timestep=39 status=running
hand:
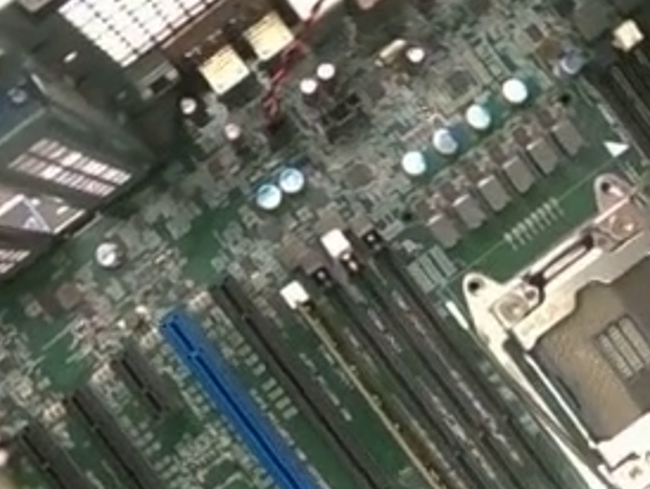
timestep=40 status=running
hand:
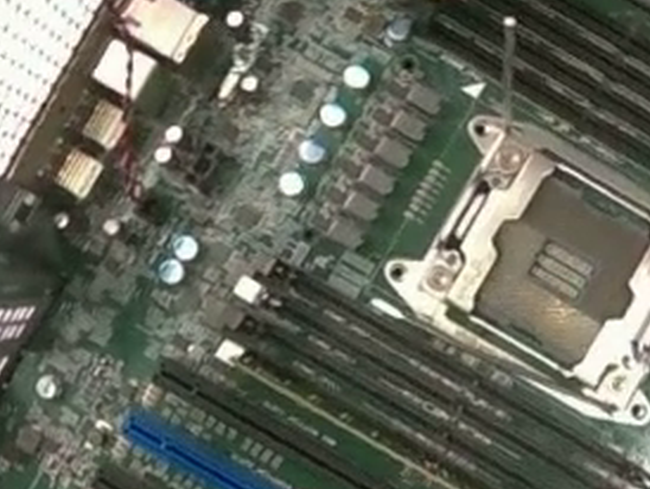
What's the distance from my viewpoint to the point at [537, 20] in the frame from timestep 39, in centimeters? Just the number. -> 31.6
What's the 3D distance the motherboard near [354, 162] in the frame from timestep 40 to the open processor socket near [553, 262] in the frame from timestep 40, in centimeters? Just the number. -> 7.5
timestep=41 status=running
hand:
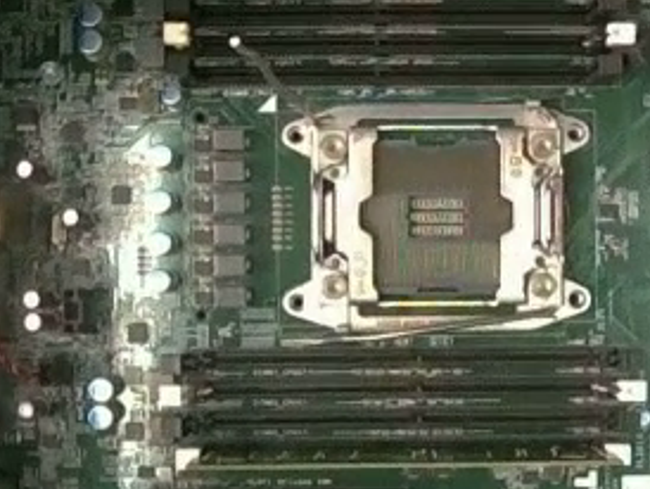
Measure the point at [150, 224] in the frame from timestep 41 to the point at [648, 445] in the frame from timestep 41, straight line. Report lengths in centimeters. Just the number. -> 18.5
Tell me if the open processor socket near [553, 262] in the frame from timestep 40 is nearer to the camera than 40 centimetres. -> yes
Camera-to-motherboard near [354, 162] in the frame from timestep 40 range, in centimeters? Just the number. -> 31.7
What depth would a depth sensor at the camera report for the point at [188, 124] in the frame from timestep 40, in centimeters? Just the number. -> 32.1
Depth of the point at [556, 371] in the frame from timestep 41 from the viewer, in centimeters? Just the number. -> 30.7
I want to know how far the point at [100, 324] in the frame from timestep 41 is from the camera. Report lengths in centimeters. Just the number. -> 32.0
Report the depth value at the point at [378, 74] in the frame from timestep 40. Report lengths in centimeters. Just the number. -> 31.8
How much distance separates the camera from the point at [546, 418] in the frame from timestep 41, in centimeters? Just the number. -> 30.7
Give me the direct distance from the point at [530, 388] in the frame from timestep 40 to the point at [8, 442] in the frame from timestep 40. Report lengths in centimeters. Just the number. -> 17.7
